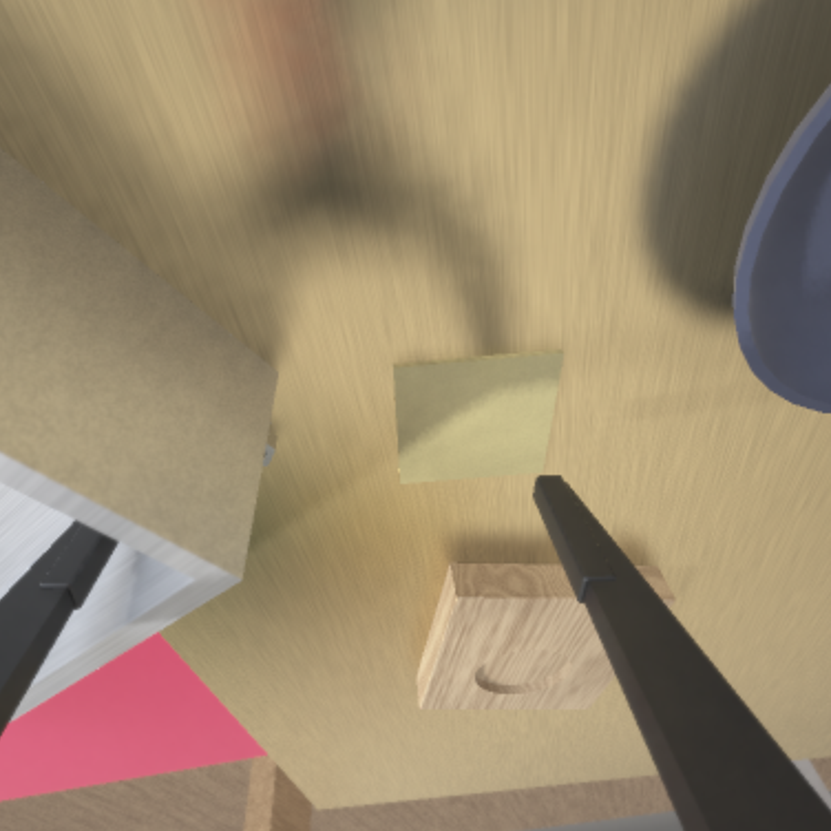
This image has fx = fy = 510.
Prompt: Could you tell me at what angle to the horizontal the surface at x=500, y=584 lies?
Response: ~90°

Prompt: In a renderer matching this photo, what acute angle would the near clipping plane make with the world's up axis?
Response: ~49°

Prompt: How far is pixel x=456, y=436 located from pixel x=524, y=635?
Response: ~11 cm

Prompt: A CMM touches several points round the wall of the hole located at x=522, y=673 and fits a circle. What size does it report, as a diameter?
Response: ~5 cm

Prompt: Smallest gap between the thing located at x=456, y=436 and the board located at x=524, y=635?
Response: ~5 cm

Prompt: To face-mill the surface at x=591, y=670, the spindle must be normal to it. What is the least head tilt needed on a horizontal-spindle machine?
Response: ~90°

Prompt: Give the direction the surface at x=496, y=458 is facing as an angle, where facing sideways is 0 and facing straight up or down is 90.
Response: ~90°

